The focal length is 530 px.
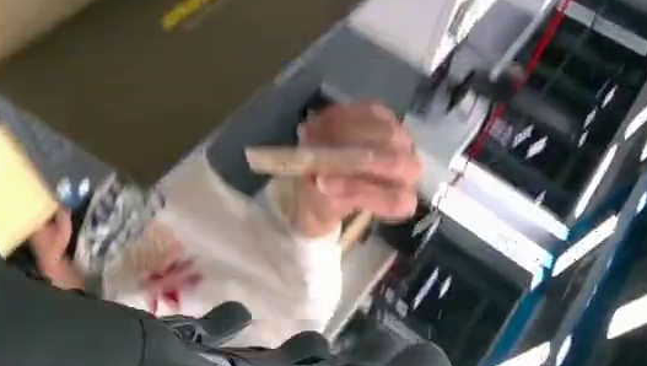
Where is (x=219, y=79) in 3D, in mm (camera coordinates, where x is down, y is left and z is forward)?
(-81, 83, 421)

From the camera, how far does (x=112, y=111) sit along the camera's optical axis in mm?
411

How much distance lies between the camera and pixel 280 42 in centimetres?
44.3

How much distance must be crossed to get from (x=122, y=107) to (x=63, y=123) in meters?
0.05

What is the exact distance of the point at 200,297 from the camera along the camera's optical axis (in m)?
0.87

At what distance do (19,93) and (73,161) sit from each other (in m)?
0.20

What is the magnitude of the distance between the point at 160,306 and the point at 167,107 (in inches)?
21.70

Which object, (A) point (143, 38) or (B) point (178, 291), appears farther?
(B) point (178, 291)

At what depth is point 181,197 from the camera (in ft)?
3.04

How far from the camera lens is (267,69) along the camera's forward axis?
420 mm

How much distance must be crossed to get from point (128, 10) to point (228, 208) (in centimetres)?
45.4

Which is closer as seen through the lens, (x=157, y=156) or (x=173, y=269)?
(x=157, y=156)

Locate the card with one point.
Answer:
[311, 159]

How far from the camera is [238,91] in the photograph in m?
0.41

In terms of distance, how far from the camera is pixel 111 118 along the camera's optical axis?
0.41 metres

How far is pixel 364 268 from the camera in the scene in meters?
3.30

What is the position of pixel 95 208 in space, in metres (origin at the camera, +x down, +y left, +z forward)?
(0.043, 0.390, 0.894)

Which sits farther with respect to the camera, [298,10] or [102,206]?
[102,206]
